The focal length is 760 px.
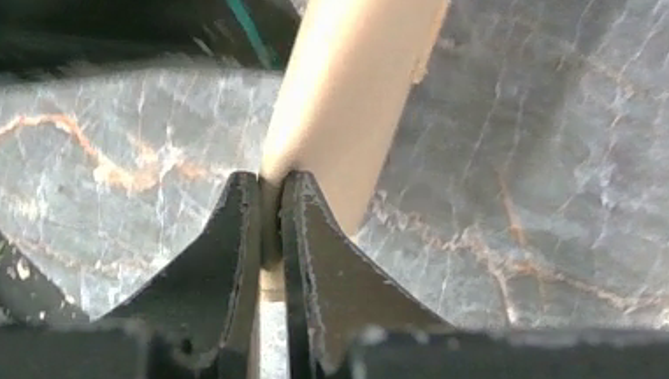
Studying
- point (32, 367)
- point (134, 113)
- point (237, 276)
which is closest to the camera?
point (32, 367)

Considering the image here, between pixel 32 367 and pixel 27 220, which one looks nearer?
pixel 32 367

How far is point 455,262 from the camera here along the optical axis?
0.737 ft

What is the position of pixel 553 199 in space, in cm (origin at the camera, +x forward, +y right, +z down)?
(21.6, 6.0, 0.2)

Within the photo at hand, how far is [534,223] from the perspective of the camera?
218 mm

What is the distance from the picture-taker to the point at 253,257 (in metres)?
0.102

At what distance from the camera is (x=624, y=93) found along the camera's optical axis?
21.1 centimetres

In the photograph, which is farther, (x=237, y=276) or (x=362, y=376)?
(x=237, y=276)

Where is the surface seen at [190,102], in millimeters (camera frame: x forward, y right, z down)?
(252, -49, -30)

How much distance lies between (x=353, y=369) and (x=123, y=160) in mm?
238

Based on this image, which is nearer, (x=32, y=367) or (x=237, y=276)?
(x=32, y=367)

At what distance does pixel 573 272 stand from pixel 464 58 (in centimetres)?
6.7

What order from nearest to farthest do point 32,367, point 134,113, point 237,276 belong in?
point 32,367, point 237,276, point 134,113

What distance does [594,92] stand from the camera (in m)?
0.213

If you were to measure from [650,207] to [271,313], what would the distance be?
15.5cm

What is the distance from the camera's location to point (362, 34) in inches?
5.52

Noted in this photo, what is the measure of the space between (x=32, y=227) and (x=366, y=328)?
22.4 cm

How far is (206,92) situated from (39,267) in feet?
0.295

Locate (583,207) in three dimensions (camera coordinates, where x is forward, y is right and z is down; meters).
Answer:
(0.214, 0.068, 0.004)

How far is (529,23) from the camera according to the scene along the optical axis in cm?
21.8

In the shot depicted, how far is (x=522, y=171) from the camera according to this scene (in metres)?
0.219

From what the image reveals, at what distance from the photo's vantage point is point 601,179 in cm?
21.3

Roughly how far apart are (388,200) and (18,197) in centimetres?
13.9
